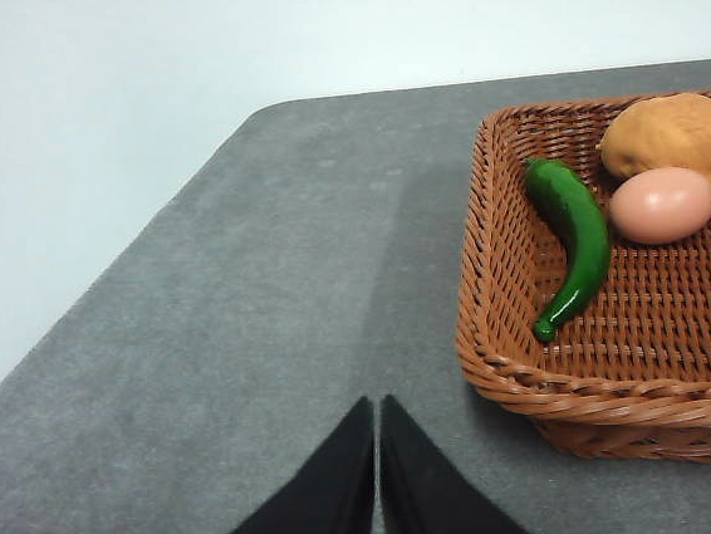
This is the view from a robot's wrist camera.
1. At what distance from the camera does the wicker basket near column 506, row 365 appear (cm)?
about 20.1 centimetres
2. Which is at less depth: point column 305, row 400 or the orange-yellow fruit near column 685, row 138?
point column 305, row 400
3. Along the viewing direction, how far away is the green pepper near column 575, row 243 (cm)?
about 31.0 centimetres
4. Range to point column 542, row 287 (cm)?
about 31.9 centimetres
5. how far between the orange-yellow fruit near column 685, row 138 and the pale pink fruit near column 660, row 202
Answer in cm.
about 5.2 centimetres
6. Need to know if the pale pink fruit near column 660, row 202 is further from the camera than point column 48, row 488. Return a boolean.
true
